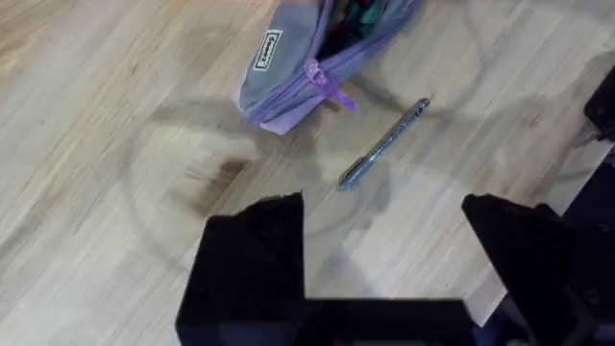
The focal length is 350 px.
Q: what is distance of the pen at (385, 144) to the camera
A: 39.7 cm
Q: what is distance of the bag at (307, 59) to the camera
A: 28.7 cm
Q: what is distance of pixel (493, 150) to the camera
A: 42.9 cm
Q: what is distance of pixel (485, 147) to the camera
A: 42.7 cm
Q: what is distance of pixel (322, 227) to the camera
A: 39.7 cm
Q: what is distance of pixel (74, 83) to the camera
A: 34.2 cm
